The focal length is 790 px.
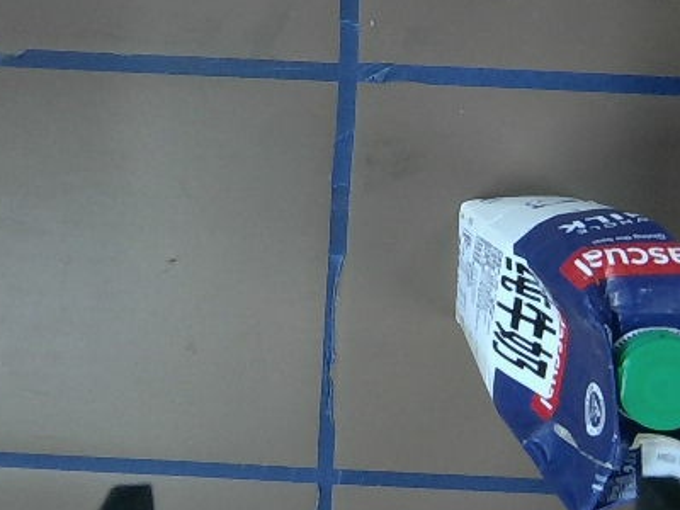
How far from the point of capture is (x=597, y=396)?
26.9 cm

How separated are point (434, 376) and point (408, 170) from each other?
0.400 ft

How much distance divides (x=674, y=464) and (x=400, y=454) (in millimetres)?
233

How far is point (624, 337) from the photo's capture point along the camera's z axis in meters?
0.27

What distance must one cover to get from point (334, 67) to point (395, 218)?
0.09 m

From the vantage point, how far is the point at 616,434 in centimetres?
25.9

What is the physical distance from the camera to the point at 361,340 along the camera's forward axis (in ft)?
1.50

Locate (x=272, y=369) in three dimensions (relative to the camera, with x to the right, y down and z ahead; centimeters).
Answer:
(-3.9, 6.7, 46.4)

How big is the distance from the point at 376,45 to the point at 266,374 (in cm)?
19.8

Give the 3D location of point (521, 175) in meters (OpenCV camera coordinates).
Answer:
(0.099, -0.043, 0.433)

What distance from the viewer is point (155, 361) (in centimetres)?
46.3

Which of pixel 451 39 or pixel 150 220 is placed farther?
pixel 150 220

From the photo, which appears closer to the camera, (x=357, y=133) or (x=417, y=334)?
(x=357, y=133)

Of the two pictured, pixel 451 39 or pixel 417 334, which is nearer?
pixel 451 39

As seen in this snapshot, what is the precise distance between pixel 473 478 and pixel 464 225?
6.24 inches

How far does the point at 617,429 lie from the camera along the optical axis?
25.9 cm

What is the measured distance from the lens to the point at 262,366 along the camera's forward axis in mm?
463

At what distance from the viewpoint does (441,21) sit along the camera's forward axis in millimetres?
412

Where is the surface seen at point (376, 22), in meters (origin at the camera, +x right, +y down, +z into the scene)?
(0.019, -0.123, 0.412)

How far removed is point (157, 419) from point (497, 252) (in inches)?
9.24

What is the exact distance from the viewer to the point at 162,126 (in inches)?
16.82
